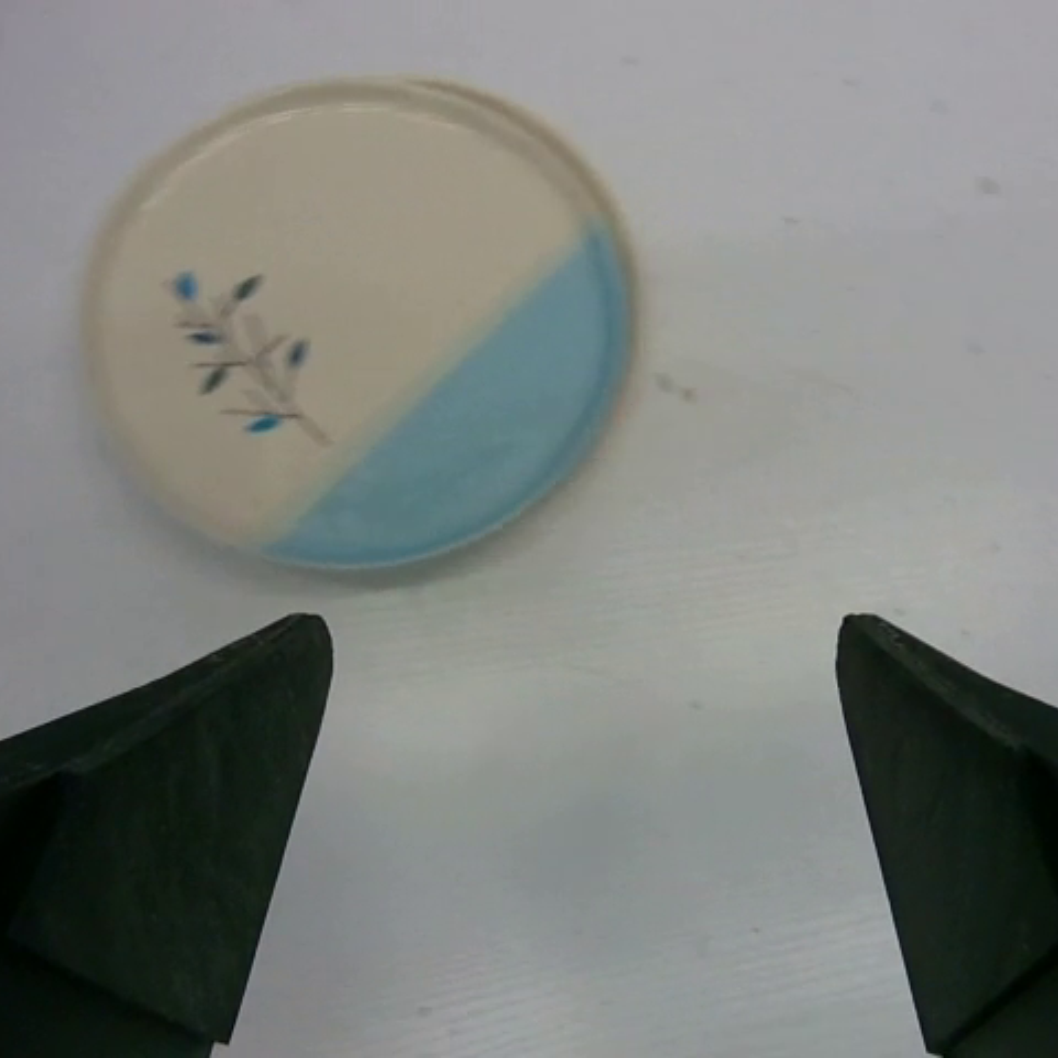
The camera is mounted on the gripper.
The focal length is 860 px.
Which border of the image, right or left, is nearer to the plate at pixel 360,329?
left

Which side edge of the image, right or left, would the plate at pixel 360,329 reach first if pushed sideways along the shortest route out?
left

